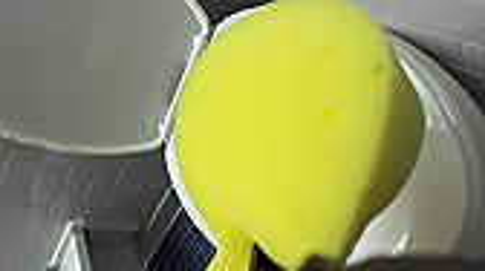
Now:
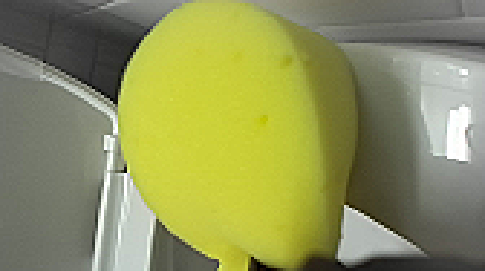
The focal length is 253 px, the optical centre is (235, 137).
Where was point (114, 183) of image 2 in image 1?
[195, 68]
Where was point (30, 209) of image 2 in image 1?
[147, 67]
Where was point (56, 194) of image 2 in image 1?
[161, 64]
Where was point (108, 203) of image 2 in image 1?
[189, 79]
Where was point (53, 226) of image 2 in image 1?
[155, 82]
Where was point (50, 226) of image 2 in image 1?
[154, 81]
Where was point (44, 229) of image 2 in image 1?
[151, 82]
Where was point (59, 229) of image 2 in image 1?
[158, 85]
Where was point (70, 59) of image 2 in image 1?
out of view
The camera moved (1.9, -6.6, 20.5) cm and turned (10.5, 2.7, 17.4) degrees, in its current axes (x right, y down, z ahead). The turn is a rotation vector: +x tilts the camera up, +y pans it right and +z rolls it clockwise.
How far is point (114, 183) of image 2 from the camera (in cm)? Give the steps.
Same point in image 1: (195, 68)
Lens distortion: small
With the camera's turn undone = (195, 68) rotated by (-10.5, -2.7, -17.4) degrees = (172, 131)
Parallax in x = 172 - 114 = 58 px
Pixels from centre = 172 - 235 = -63 px
Depth = (focal length · move right - pixels from centre · move ahead) / parallax = (253 · 1.9 - (-63) · 20.5) / 58 = (480.7 - (-1291.5)) / 58 = 1772.2 / 58 = 30.6 cm
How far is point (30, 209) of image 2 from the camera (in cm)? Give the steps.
Same point in image 1: (147, 67)
Lens distortion: small
With the camera's turn undone = (147, 67) rotated by (-10.5, -2.7, -17.4) degrees = (126, 144)
Parallax in x = 126 - 30 = 96 px
Pixels from centre = 126 - 235 = -109 px
Depth = (focal length · move right - pixels from centre · move ahead) / parallax = (253 · 1.9 - (-109) · 20.5) / 96 = (480.7 - (-2234.5)) / 96 = 2715.2 / 96 = 28.3 cm
